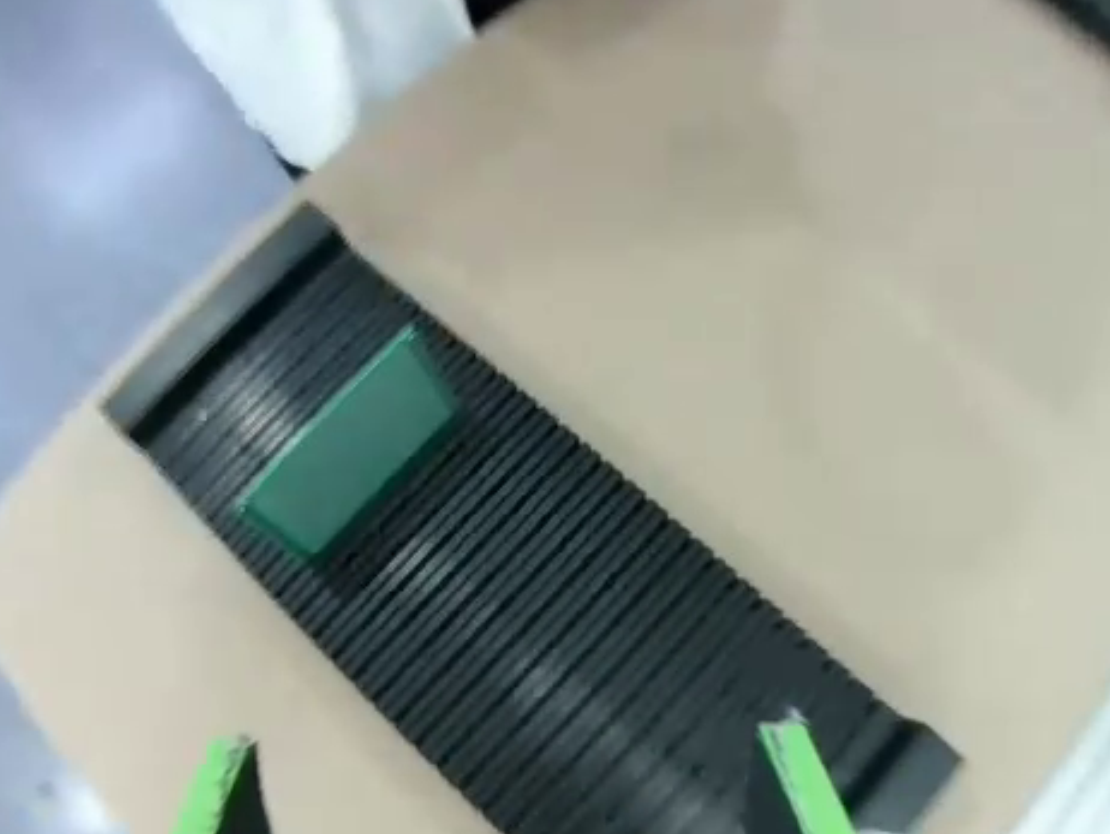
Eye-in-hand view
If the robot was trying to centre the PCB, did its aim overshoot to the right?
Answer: yes
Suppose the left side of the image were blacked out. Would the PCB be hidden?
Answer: yes
